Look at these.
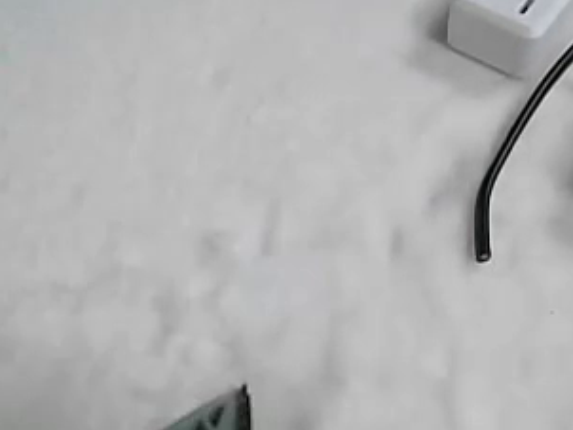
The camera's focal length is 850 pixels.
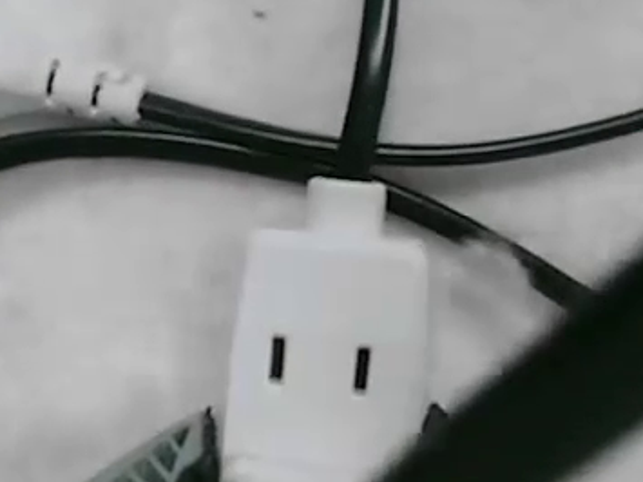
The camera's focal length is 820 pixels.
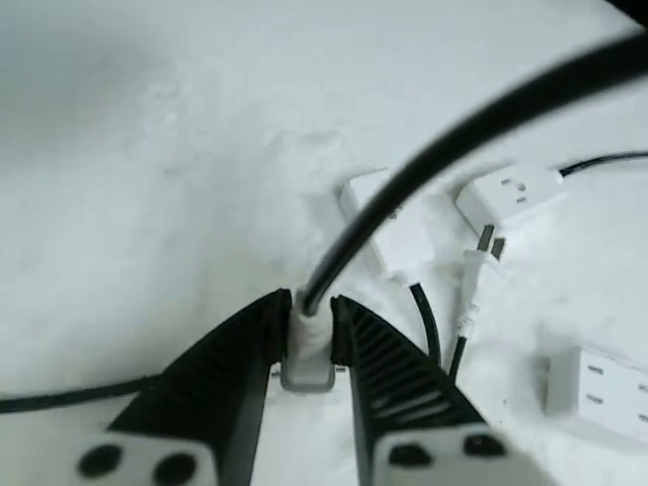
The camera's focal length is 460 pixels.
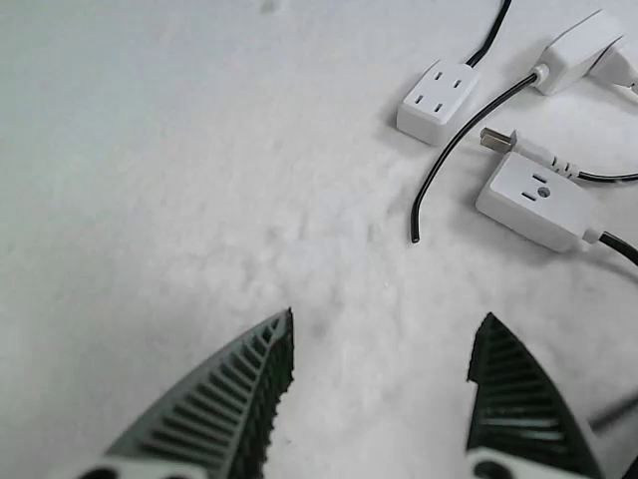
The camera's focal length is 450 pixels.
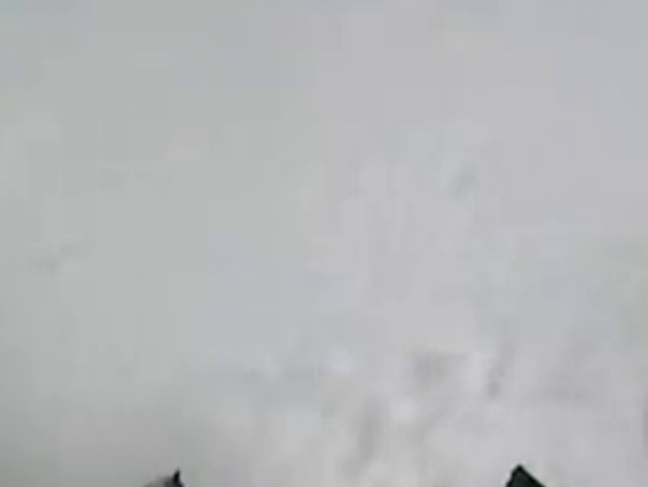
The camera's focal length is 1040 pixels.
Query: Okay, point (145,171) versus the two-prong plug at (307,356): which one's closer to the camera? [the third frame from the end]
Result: two-prong plug at (307,356)
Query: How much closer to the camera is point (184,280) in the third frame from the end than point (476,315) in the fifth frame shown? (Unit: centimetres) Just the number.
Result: 4.6
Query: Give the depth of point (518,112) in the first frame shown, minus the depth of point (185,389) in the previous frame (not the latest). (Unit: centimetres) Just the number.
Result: 16.1
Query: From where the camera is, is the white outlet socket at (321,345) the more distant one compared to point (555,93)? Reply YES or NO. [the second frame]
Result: NO.
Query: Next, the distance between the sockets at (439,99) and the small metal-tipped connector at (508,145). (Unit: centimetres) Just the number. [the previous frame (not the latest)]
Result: 4.4
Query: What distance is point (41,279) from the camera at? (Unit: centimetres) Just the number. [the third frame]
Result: 19.6
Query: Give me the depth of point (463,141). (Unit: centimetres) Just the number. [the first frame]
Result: 24.7
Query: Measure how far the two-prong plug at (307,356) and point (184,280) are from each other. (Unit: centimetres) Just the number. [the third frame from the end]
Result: 10.0
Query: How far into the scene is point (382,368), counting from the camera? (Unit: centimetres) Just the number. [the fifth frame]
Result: 24.3
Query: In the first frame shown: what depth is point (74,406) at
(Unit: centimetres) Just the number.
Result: 21.4
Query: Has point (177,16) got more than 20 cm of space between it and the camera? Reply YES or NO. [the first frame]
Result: YES.
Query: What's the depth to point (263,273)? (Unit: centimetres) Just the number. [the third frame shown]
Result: 21.3
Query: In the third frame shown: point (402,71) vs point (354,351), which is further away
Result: point (402,71)
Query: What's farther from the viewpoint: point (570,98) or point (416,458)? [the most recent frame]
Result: point (570,98)
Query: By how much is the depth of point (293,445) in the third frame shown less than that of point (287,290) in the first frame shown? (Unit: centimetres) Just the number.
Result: 4.7
